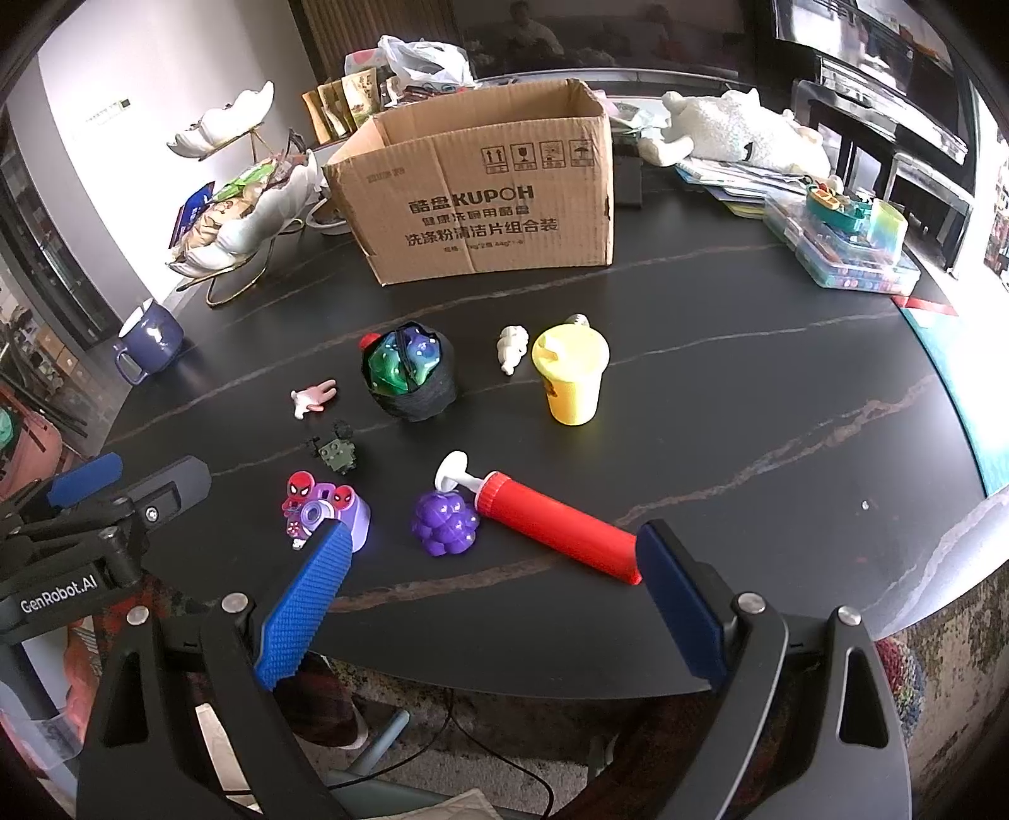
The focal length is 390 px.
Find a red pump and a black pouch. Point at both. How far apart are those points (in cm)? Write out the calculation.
Red pump: pixel (549, 524), depth ≈ 19.4 cm
Black pouch: pixel (410, 369), depth ≈ 23.1 cm
Difference in the image plane ≈ 11.6 cm
Depth difference = 23.1 − 19.4 = 3.7 cm
Straight-line distance = √(difference in the image plane² + depth difference²) = √(11.6² + 3.7²) = 12.2 cm
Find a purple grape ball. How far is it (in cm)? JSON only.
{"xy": [445, 524], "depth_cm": 20.1}
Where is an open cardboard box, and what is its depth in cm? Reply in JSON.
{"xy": [486, 202], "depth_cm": 28.6}
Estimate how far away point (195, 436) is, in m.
0.318
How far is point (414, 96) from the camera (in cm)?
114.5
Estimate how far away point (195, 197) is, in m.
0.393
